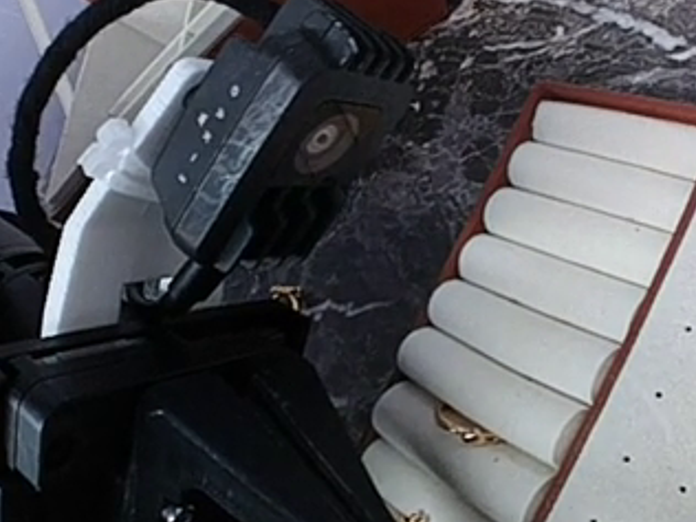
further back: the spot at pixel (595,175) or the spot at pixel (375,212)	The spot at pixel (375,212)
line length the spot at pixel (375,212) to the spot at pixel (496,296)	9.6cm
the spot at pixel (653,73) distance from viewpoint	20.0cm
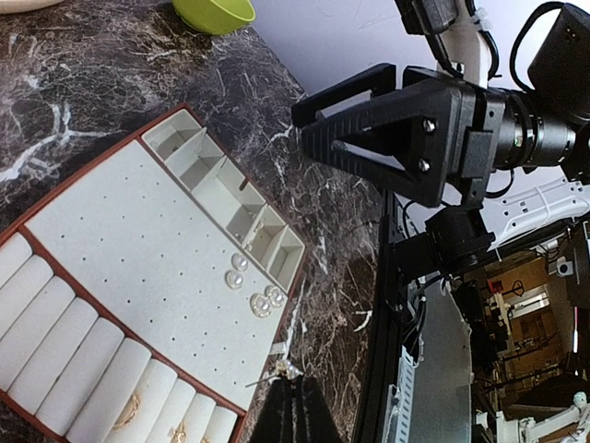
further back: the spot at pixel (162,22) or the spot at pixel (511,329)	The spot at pixel (511,329)
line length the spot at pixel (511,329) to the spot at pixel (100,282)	459.7cm
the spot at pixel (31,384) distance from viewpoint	8.3cm
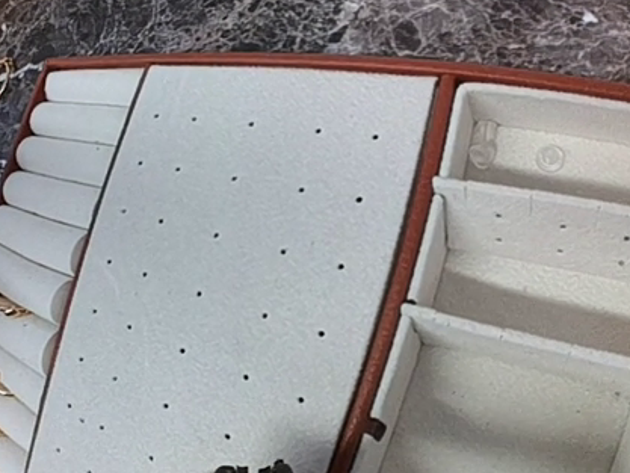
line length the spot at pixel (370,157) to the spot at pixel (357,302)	3.1cm
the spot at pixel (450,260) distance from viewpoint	11.7cm
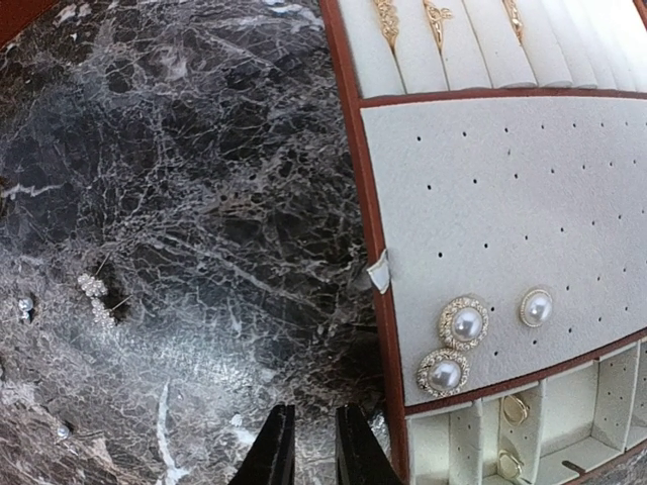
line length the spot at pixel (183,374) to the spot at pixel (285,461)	7.1cm
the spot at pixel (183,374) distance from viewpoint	12.1cm
